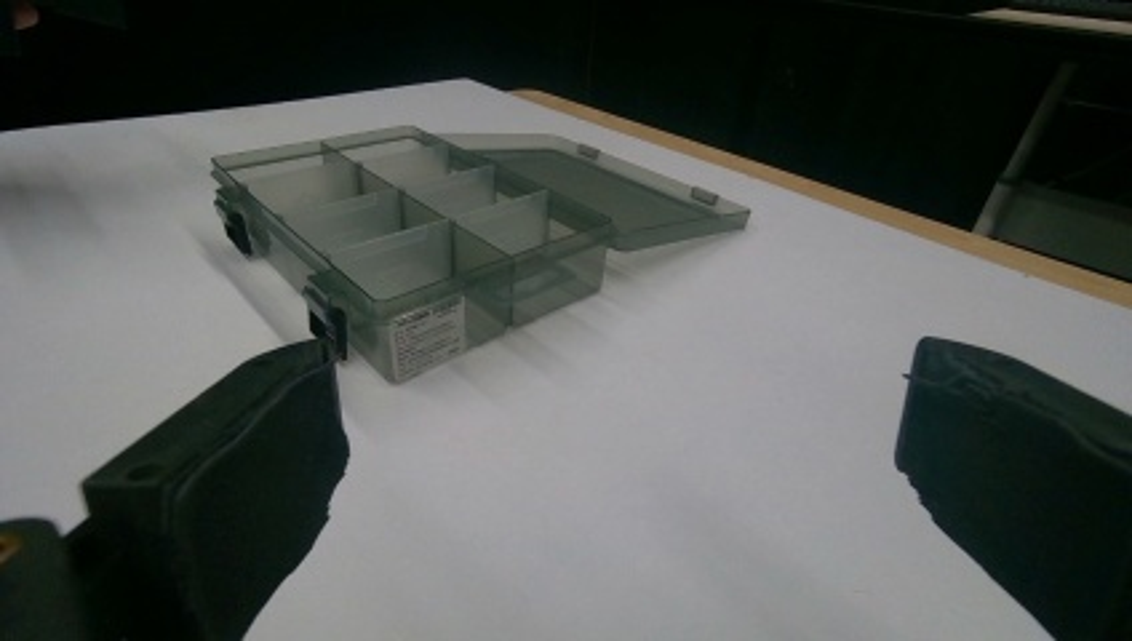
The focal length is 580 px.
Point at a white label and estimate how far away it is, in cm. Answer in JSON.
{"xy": [425, 329], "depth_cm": 23.4}
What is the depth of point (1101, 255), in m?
1.251
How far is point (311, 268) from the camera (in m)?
0.254
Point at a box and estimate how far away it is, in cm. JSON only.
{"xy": [439, 236], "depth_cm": 27.7}
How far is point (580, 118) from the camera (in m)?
0.640
